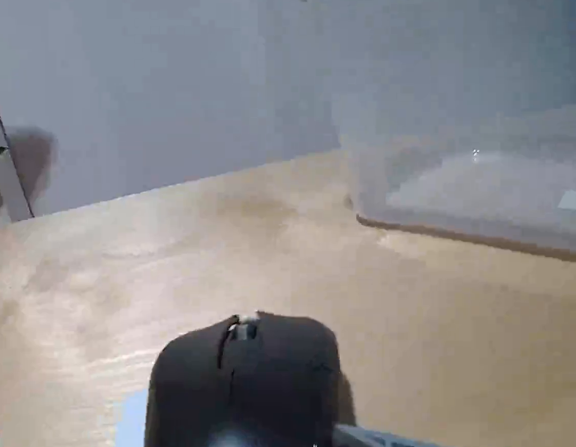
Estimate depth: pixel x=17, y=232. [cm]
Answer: 44.4 cm
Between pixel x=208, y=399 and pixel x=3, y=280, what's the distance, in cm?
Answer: 28.0 cm
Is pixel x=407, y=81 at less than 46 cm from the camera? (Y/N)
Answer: Y
